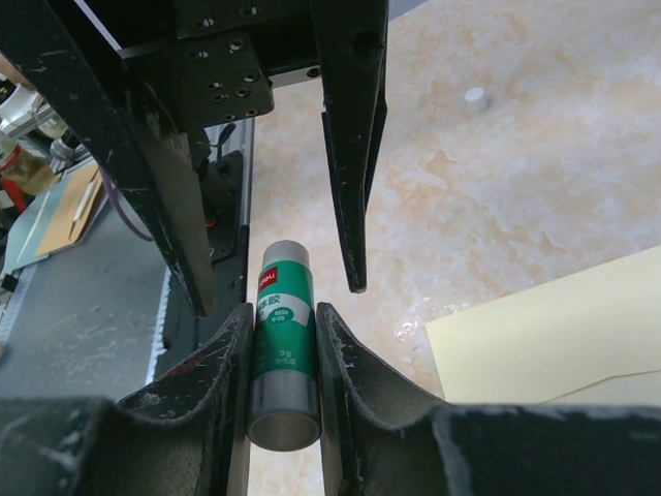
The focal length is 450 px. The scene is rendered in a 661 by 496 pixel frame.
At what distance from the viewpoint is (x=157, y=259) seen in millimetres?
615

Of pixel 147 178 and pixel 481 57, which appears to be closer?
pixel 147 178

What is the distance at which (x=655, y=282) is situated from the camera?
0.330 m

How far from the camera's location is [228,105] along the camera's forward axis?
0.169m

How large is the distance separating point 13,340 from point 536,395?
74.5 cm

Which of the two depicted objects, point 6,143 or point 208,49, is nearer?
point 208,49

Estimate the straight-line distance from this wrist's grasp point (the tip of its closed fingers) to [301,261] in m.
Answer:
0.019

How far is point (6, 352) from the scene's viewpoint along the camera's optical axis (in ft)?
2.191

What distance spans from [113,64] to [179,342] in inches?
17.09

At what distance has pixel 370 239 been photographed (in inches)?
18.51

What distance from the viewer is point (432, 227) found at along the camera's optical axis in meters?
0.443

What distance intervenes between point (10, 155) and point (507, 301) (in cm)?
97.7

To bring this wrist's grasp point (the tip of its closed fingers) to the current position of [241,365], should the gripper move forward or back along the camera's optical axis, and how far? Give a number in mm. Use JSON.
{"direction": "back", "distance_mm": 51}

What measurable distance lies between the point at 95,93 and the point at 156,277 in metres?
0.517

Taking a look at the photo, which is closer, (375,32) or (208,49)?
(375,32)

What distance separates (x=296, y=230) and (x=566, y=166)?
28.0 cm

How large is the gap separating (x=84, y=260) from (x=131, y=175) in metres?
0.673

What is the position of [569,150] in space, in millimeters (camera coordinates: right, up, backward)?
(218, 89, -422)

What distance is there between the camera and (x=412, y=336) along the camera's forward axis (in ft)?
1.282

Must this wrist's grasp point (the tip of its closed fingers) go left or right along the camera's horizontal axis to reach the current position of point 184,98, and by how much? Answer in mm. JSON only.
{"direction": "left", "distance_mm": 39}

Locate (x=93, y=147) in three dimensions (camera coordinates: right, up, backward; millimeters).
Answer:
(-68, 29, -123)

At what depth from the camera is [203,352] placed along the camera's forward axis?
97 millimetres

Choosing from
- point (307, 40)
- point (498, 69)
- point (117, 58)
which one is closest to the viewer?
point (117, 58)

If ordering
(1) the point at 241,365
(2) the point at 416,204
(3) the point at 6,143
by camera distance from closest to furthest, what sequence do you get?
1. (1) the point at 241,365
2. (2) the point at 416,204
3. (3) the point at 6,143

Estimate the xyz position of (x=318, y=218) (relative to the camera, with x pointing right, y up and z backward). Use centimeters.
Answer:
(-1.5, 3.4, -52.2)

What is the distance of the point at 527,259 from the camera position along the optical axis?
38.2 centimetres

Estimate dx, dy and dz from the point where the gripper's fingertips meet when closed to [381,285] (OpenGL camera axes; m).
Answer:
(0.062, -0.015, -0.285)
